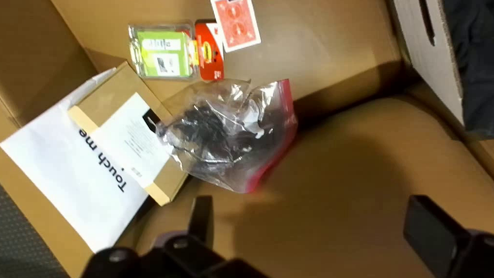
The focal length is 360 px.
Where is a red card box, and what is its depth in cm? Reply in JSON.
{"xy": [237, 24], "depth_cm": 62.1}
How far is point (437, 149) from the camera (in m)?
0.52
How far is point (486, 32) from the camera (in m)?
0.45
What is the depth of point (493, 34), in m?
0.45
